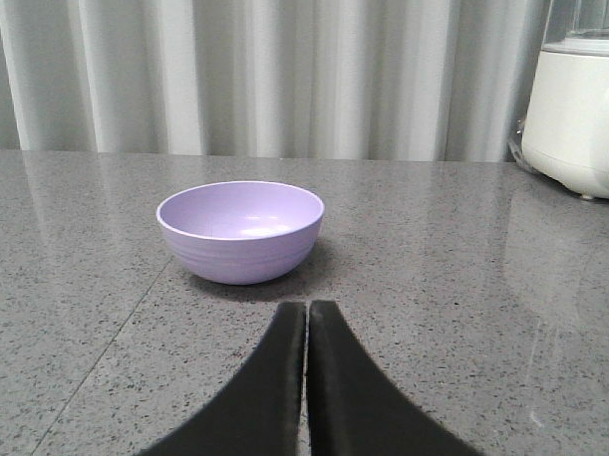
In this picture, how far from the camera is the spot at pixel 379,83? Its depth is about 74.8 centimeters.
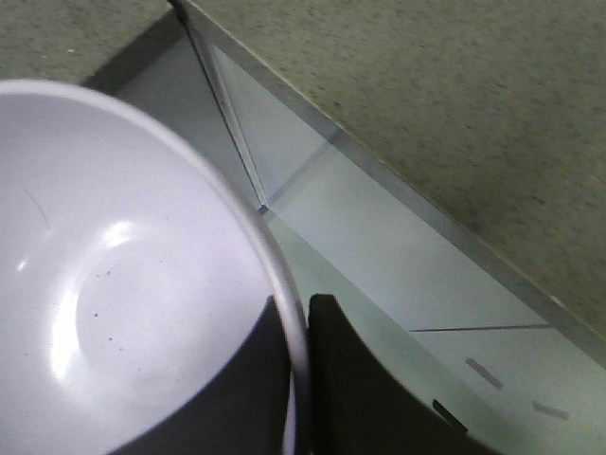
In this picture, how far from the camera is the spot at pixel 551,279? Its depth is about 32.8 centimeters.
